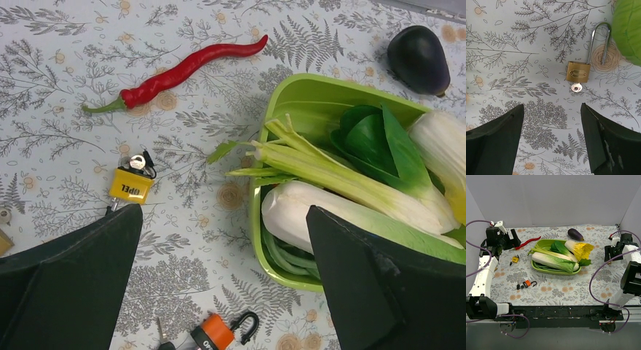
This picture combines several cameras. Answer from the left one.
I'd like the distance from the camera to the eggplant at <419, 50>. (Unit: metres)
0.458 metres from the camera.
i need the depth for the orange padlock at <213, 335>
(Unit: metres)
0.362 metres or so.
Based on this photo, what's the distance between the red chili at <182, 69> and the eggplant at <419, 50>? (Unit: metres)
Somewhere around 0.383 metres.
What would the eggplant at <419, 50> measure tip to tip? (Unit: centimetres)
Best guess, 12.3 centimetres.
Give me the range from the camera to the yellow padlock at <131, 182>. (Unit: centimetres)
About 34.5 centimetres from the camera.
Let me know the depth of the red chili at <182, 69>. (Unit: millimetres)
390 millimetres, roughly.
